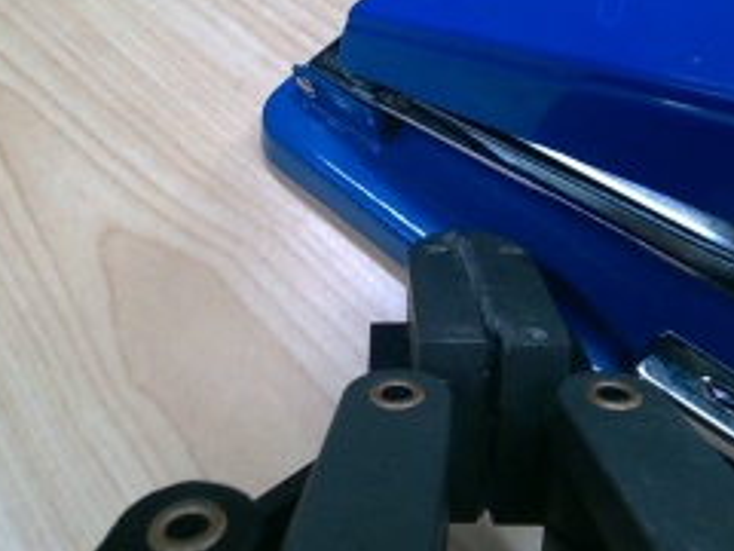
How far is point 221,221 beyond point 25,476 as seen from the camera? Use millimeters. Format: JSON
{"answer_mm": 21}
So how far away from us is point 472,145 in this picture? Use millimeters. Format: JSON
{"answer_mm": 94}
Tell me the distance from the viewpoint to point 188,414. Use millimeters. Format: JSON
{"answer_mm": 112}
Depth to point 640,322, please. Use millimeters. Format: JSON
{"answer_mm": 85}
